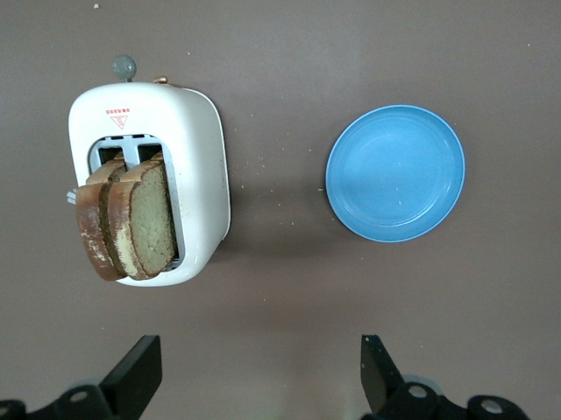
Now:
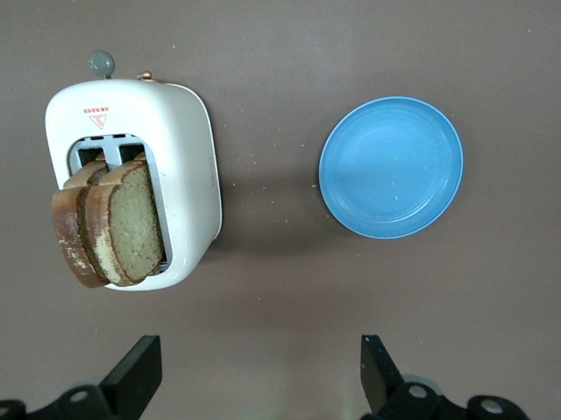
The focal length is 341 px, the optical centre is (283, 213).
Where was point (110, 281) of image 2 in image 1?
[127, 274]
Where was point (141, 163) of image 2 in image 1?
[158, 162]
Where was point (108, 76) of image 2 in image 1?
[129, 79]
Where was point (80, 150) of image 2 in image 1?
[100, 149]
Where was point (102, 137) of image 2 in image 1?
[122, 137]
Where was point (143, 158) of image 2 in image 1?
[160, 158]
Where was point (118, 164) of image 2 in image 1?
[136, 163]
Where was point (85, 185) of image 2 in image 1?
[106, 181]
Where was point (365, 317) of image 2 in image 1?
[367, 319]
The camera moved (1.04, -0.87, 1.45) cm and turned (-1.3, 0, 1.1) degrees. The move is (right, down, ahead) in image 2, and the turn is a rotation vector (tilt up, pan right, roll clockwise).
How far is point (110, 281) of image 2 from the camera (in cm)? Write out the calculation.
Match in image 1: (127, 274)
Lens distortion: small
With the camera's turn undone = (127, 274) rotated by (1.3, 0, -1.1) degrees = (129, 269)
Shift in x = 129 - 110 = 19 px
Pixels from centre = 129 - 283 = -154 px
Depth = (focal length * move right - pixels from centre * move ahead) / shift = (341 * 1.04 - (-154) * 1.45) / 19 = (354.64 - (-223.3)) / 19 = 577.94 / 19 = 30.4 cm
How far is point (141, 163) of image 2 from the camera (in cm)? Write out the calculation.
Match in image 1: (158, 162)
Lens distortion: small
With the camera's turn undone = (158, 162) rotated by (1.3, 0, -1.1) degrees = (157, 156)
Shift in x = 157 - 141 = 16 px
Pixels from centre = 157 - 283 = -126 px
Depth = (focal length * move right - pixels from centre * move ahead) / shift = (341 * 1.04 - (-126) * 1.45) / 16 = (354.64 - (-182.7)) / 16 = 537.34 / 16 = 33.6 cm
